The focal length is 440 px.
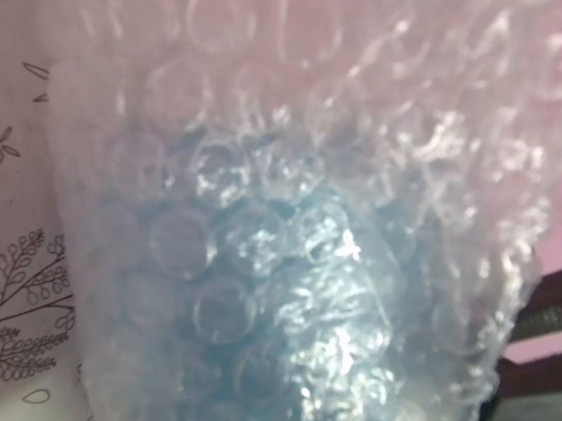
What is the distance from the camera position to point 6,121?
0.093 m

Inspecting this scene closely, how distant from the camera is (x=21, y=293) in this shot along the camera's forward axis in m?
0.100

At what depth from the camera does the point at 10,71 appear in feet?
0.302

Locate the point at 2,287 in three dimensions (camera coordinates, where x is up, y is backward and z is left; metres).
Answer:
(-0.016, -0.096, 0.062)

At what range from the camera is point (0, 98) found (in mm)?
91

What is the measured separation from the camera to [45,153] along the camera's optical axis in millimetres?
100

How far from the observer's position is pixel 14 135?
0.309 ft

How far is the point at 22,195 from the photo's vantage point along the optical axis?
0.319 feet

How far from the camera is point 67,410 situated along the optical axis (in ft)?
0.372

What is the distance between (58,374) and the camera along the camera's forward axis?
0.361 ft
